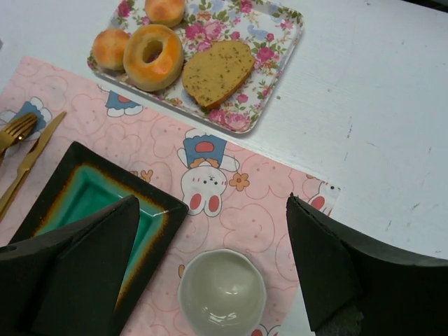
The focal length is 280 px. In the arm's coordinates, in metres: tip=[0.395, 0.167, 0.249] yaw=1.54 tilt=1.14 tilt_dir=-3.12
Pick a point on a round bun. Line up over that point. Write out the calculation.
Round bun: at (151, 75)
Going straight down, the gripper lands at: (240, 225)
Offset right in the image ≈ -0.121 m
Offset up in the image ≈ 0.208 m
Image right, in the arm's axes = (cos(yaw), sin(yaw)) = (cos(1.54), sin(1.54)) = (0.031, 1.000)
Image up, in the arm's axes = (-sin(yaw), cos(yaw)) = (-1.000, 0.031)
Move = offset right · image right + offset up · image up = -0.121 · (0.031, 1.000) + 0.208 · (-1.000, 0.031) = (-0.212, -0.115) m
Target = tip + move = (0.395, 0.167) + (-0.212, -0.115) = (0.183, 0.052) m
Distance to move = √((-0.212)² + (-0.115)²) = 0.241 m
Lined up before moving (within 0.02 m)? 0.241 ≥ 0.02, so no
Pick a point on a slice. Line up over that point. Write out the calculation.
Slice: at (215, 73)
Going straight down, the gripper lands at: (240, 225)
Offset right in the image ≈ -0.032 m
Offset up in the image ≈ 0.212 m
Image right, in the arm's axes = (cos(yaw), sin(yaw)) = (cos(1.54), sin(1.54)) = (0.031, 1.000)
Image up, in the arm's axes = (-sin(yaw), cos(yaw)) = (-1.000, 0.031)
Move = offset right · image right + offset up · image up = -0.032 · (0.031, 1.000) + 0.212 · (-1.000, 0.031) = (-0.213, -0.025) m
Target = tip + move = (0.395, 0.167) + (-0.213, -0.025) = (0.182, 0.142) m
Distance to move = √((-0.213)² + (-0.025)²) = 0.214 m
Lined up before moving (within 0.02 m)? 0.214 ≥ 0.02, so no
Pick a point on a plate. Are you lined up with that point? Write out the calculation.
Plate: at (86, 182)
Going straight down, the gripper lands at: (240, 225)
Offset right in the image ≈ -0.223 m
Offset up in the image ≈ 0.061 m
Image right, in the arm's axes = (cos(yaw), sin(yaw)) = (cos(1.54), sin(1.54)) = (0.031, 1.000)
Image up, in the arm's axes = (-sin(yaw), cos(yaw)) = (-1.000, 0.031)
Move = offset right · image right + offset up · image up = -0.223 · (0.031, 1.000) + 0.061 · (-1.000, 0.031) = (-0.068, -0.221) m
Target = tip + move = (0.395, 0.167) + (-0.068, -0.221) = (0.327, -0.054) m
Distance to move = √((-0.068)² + (-0.221)²) = 0.231 m
Lined up (within 0.02 m)? 0.231 ≥ 0.02, so no
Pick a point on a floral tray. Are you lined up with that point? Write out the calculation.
Floral tray: at (269, 27)
Going straight down, the gripper lands at: (240, 225)
Offset right in the image ≈ 0.050 m
Offset up in the image ≈ 0.301 m
Image right, in the arm's axes = (cos(yaw), sin(yaw)) = (cos(1.54), sin(1.54)) = (0.031, 1.000)
Image up, in the arm's axes = (-sin(yaw), cos(yaw)) = (-1.000, 0.031)
Move = offset right · image right + offset up · image up = 0.050 · (0.031, 1.000) + 0.301 · (-1.000, 0.031) = (-0.299, 0.059) m
Target = tip + move = (0.395, 0.167) + (-0.299, 0.059) = (0.096, 0.226) m
Distance to move = √((-0.299)² + 0.059²) = 0.305 m
Lined up (within 0.02 m)? 0.305 ≥ 0.02, so no
